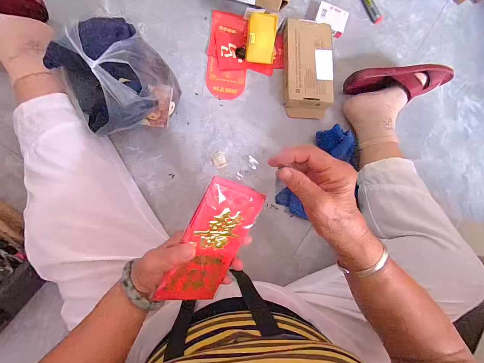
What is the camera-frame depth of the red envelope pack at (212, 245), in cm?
30.2
